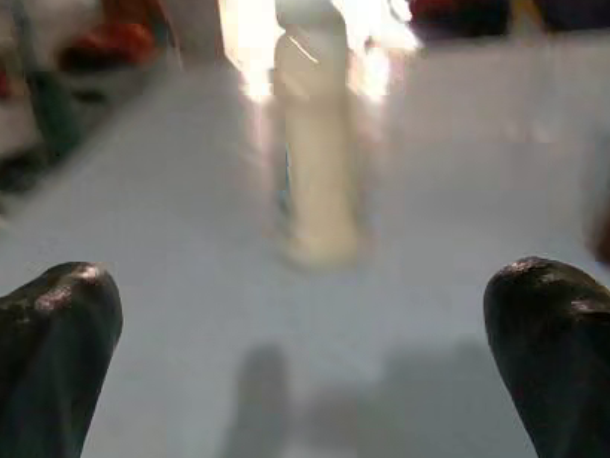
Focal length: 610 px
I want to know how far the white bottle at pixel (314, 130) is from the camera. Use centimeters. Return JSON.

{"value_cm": 28.6}

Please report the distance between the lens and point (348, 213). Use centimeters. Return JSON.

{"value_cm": 31.3}

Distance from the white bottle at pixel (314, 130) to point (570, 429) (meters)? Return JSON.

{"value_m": 0.222}

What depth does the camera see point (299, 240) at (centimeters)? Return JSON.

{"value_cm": 31.8}

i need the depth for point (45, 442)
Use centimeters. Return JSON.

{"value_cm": 6.8}

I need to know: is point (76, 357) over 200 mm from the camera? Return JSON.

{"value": false}

